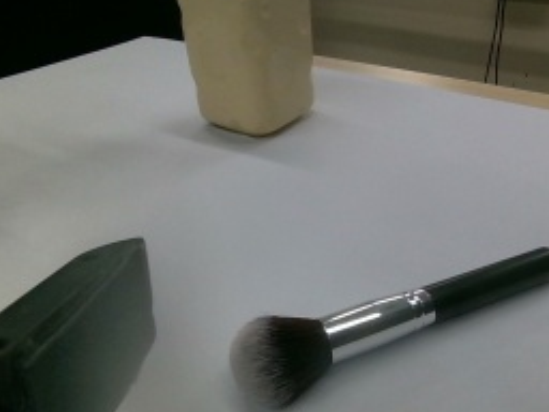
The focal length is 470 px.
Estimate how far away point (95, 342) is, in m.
0.069
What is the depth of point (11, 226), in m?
0.287
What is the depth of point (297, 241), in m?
0.267
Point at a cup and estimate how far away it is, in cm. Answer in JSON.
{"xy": [247, 28], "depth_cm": 32.5}
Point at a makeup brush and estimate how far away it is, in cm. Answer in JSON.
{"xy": [286, 348], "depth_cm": 17.8}
